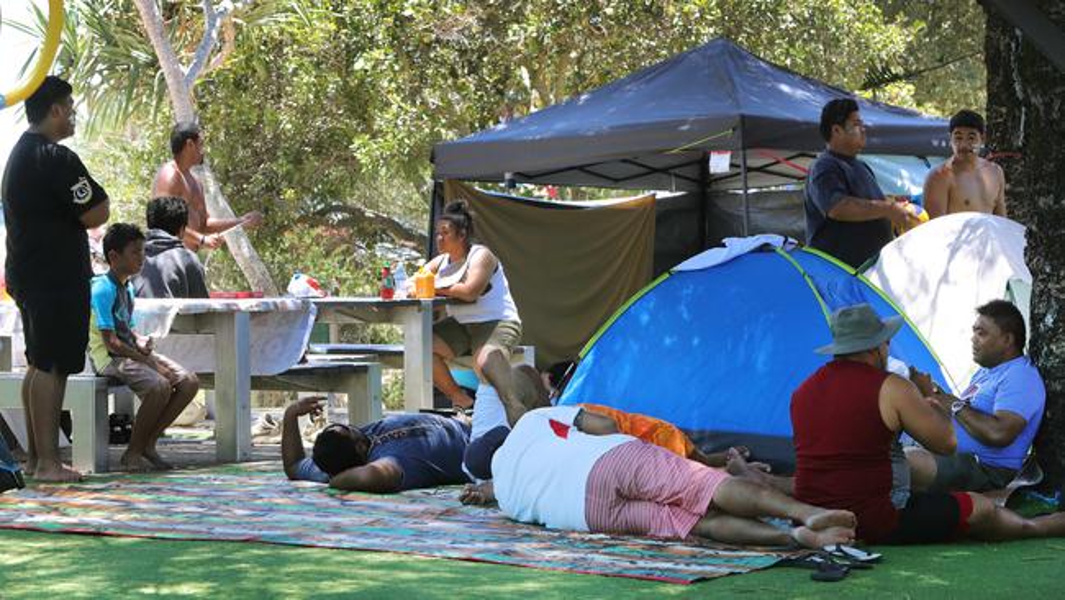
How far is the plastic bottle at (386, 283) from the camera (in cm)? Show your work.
Opposite edges: (387, 266), (387, 300)
True span ≈ 18.7 cm
Span in pixels = 300 - 266 = 34 px
Focal length ≈ 3080 px
Distance from the camera = focal length · true span / span in pixels = 3080 · 18.7 / 34 = 1694.0 cm
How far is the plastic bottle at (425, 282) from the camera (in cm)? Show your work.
Opposite edges: (426, 265), (426, 299)
True span ≈ 18.9 cm
Span in pixels = 299 - 265 = 34 px
Distance from the camera = focal length · true span / span in pixels = 3080 · 18.9 / 34 = 1712.1 cm
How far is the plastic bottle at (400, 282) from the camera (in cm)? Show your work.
Opposite edges: (399, 261), (402, 299)
True span ≈ 22.2 cm
Span in pixels = √((402 - 399)² + (299 - 261)²) = 38 px
Distance from the camera = focal length · true span / span in pixels = 3080 · 22.2 / 38 = 1799.4 cm
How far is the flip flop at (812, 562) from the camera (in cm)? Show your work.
Opposite edges: (778, 565), (851, 569)
True span ≈ 20.3 cm
Span in pixels = √((851 - 778)² + (569 - 565)²) = 73 px
Distance from the camera = focal length · true span / span in pixels = 3080 · 20.3 / 73 = 856.5 cm
